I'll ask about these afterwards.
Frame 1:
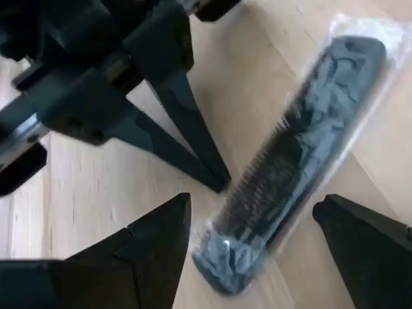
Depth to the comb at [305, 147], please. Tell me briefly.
Estimated at 11.2 centimeters.
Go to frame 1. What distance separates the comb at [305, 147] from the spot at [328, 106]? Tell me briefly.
Straight line: 2.0 centimeters.
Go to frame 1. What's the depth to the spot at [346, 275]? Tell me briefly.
Its depth is about 8.5 centimeters.
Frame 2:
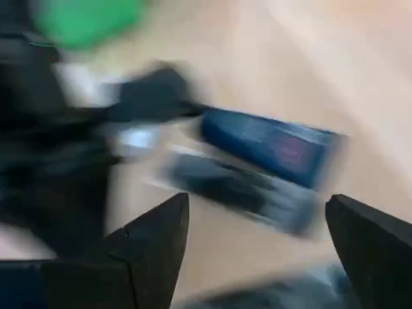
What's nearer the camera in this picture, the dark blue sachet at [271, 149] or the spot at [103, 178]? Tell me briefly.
The spot at [103, 178].
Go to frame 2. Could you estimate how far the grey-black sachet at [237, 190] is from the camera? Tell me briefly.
Roughly 18.6 centimeters.
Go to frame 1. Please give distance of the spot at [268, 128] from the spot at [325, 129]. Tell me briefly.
About 2.5 centimeters.
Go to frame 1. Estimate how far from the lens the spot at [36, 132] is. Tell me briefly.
Around 13.7 centimeters.
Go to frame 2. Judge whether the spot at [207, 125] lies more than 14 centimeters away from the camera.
yes
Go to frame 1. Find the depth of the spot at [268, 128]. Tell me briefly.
Roughly 12.4 centimeters from the viewpoint.
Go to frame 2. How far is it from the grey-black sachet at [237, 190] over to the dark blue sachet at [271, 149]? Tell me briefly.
It comes to 3.6 centimeters.
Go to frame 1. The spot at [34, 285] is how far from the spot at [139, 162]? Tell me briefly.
About 12.6 centimeters.
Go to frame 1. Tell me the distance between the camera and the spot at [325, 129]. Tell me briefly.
11.0 centimeters or so.
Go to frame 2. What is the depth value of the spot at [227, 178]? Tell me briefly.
Roughly 19.4 centimeters from the viewpoint.
